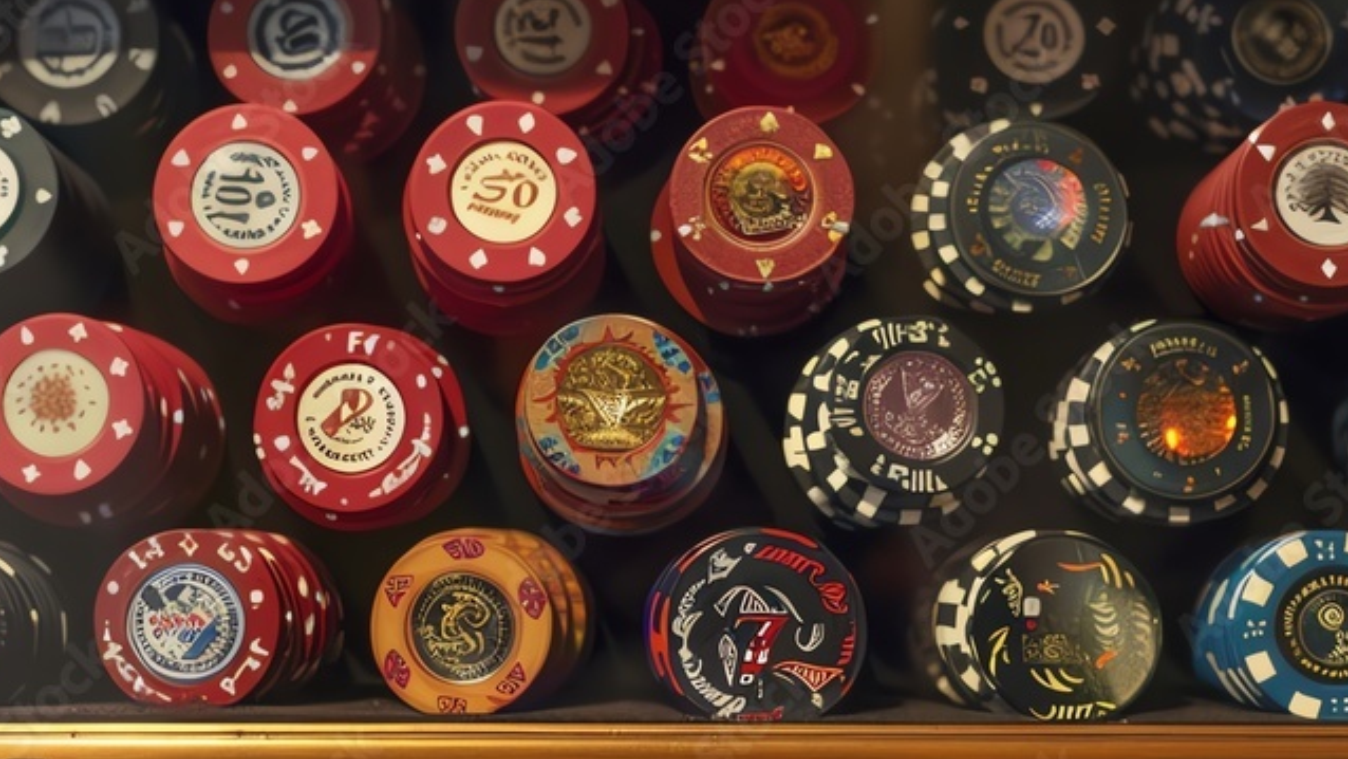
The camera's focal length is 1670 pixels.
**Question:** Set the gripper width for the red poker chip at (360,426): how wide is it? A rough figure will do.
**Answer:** 0.04 m

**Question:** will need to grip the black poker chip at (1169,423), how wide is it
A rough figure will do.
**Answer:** 0.04 m

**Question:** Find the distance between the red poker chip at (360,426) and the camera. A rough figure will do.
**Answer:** 0.30 m

